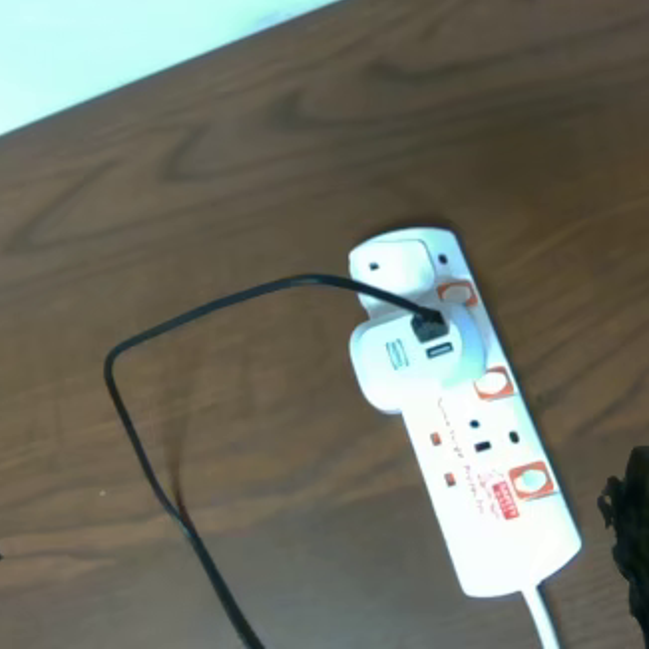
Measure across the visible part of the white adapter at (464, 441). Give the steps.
True size ≈ 6.4 cm
Opposite edges: (418, 461), (528, 415)
Apparent size = √((528 − 418)² + (461 − 415)²) = 119 px
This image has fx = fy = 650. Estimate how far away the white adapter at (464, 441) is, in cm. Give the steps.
Depth = focal length × true size / apparent size = 650 × 6.4 / 119 = 35.0 cm
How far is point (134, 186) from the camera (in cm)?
48.7
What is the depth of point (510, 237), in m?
0.403
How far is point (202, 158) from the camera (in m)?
0.479
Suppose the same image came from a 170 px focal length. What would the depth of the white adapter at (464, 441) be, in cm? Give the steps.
Depth = focal length × true size / apparent size = 170 × 6.4 / 119 = 9.1 cm
